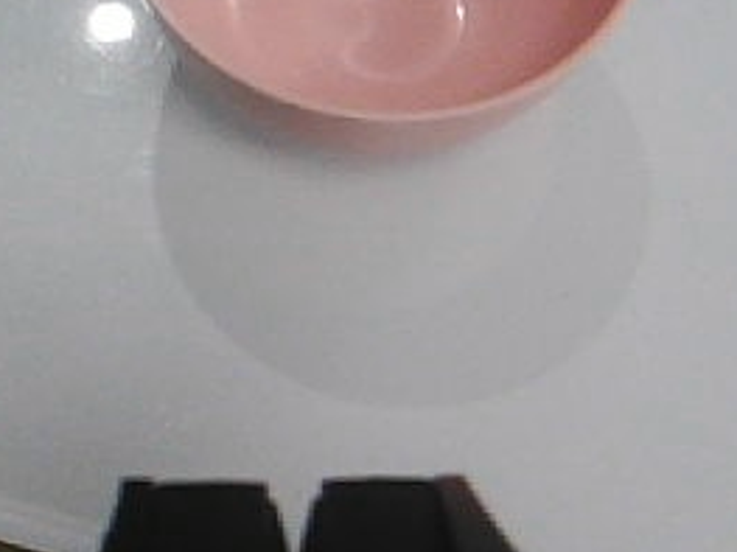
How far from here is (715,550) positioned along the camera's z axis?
34.9cm

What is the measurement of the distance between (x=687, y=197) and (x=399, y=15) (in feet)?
0.309

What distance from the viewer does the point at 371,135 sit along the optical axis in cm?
32.1

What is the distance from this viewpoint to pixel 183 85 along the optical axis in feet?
1.268

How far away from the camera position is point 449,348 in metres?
0.363

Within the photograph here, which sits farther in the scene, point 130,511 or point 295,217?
point 295,217

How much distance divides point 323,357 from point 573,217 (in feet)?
0.263

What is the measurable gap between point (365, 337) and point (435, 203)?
1.75 inches

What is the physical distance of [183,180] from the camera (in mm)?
375

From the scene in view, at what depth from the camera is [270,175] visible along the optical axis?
0.378 m

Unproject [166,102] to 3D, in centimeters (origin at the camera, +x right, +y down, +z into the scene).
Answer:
(-5.7, -4.9, 38.4)

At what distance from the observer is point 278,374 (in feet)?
1.168

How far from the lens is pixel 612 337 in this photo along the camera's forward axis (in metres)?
0.368

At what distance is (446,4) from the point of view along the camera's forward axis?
0.391 meters

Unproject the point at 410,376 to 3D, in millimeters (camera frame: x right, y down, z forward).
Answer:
(11, 26, 359)

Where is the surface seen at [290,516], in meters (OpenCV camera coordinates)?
(-0.020, 0.059, 0.344)

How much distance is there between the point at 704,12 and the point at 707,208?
65 millimetres

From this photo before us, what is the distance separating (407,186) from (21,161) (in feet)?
0.350

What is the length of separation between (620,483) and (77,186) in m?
0.162
